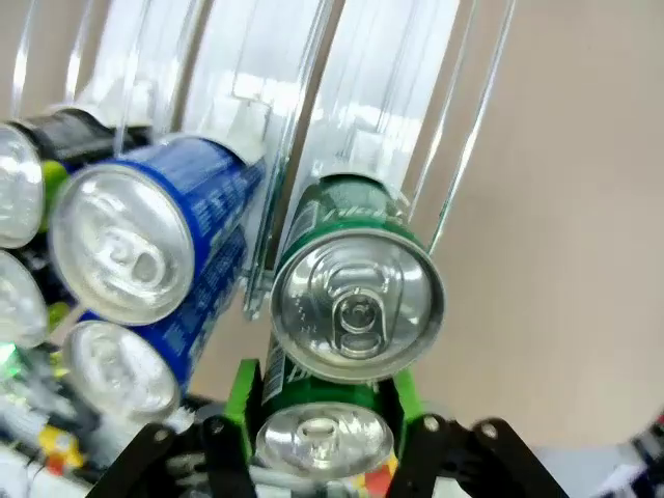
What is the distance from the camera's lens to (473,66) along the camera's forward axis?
203mm

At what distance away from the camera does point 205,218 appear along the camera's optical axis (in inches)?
4.49

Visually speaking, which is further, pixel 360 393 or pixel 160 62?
pixel 160 62

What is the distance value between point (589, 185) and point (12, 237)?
1.139 ft

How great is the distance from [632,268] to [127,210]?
36.7 centimetres

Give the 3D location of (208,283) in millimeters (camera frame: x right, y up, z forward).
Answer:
(-57, -11, 167)

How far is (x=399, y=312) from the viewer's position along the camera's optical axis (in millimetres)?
98

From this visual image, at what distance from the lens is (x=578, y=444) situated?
1.182 ft

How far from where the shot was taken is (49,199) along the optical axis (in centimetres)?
11.5

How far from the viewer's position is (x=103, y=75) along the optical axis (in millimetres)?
194

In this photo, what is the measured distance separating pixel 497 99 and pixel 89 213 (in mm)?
229

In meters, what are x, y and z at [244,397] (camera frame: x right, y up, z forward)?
(-0.029, -0.045, 0.116)

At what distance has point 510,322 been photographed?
0.918 feet

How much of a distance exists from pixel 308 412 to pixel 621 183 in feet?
0.941

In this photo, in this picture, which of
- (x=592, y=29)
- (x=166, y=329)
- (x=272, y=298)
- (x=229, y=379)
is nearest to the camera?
(x=272, y=298)

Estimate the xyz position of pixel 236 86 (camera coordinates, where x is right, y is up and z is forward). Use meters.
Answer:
(-0.057, 0.102, 0.203)

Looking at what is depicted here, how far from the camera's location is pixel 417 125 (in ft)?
0.704

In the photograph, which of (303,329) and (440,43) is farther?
(440,43)

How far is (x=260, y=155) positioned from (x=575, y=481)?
1.940 meters

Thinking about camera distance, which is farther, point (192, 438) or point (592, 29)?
point (592, 29)

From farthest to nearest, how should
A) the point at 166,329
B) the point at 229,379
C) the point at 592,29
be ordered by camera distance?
the point at 229,379, the point at 592,29, the point at 166,329

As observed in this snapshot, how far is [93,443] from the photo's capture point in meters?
0.540
